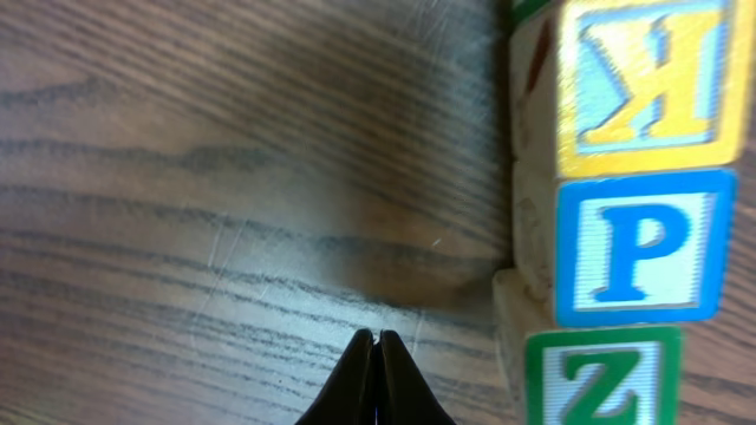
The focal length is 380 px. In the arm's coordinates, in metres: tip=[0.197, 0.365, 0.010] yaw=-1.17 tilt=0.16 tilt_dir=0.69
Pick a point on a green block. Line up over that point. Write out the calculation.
Green block: at (603, 373)
Spot straight below the gripper: (377, 313)
Error right in the image: about 0.049 m
Error up in the image: about 0.004 m
Image right, in the arm's axes = (cos(yaw), sin(yaw)) = (cos(-1.17), sin(-1.17)) = (0.390, -0.921)
Image up, in the arm's axes = (-sin(yaw), cos(yaw)) = (0.921, 0.390)
Move = error right * image right + error up * image up = 0.049 * (0.390, -0.921) + 0.004 * (0.921, 0.390) = (0.023, -0.044) m
New position = tip + move = (0.197, 0.365) + (0.023, -0.044) = (0.220, 0.321) m
Distance to move = sqrt(0.023^2 + (-0.044)^2) = 0.050 m
Lined up before moving (within 0.02 m)? 0.050 >= 0.02, so no
